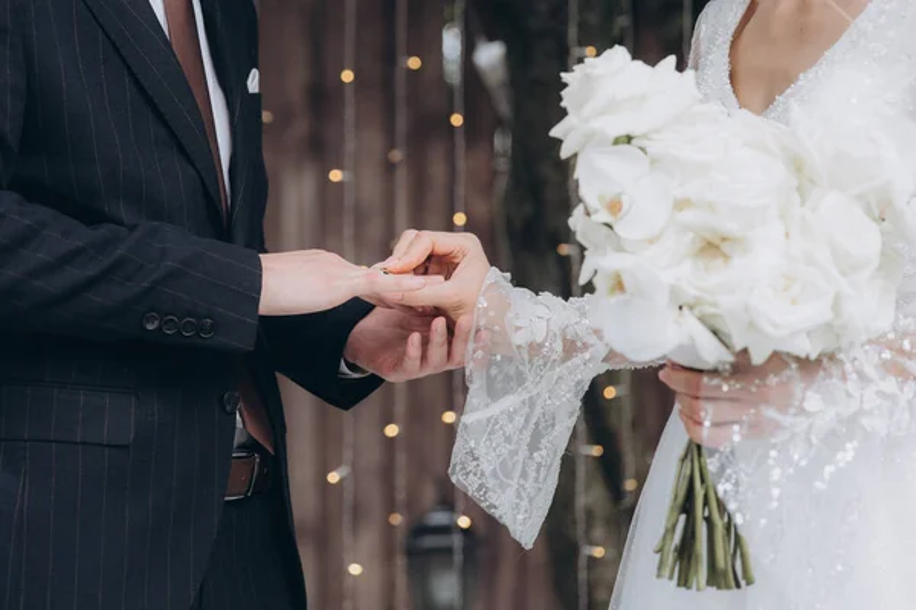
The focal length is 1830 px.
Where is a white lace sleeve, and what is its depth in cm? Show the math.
Pixel: (524, 398)
Endpoints: (509, 529), (542, 295)
Size in the image = √((542 - 509)² + (529 - 295)²) = 236 px
Real size ≈ 24.0 cm
Distance = focal length · real size / size in the image = 1830 · 24.0 / 236 = 186.1 cm
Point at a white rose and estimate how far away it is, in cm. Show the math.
Pixel: (620, 98)
Endpoints: (551, 130), (693, 78)
Size in the image = √((693 - 551)² + (130 - 78)²) = 151 px
Real size ≈ 12.5 cm
Distance = focal length · real size / size in the image = 1830 · 12.5 / 151 = 151.5 cm
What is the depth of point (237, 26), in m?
1.945
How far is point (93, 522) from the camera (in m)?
1.693
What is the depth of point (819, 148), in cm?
148.6
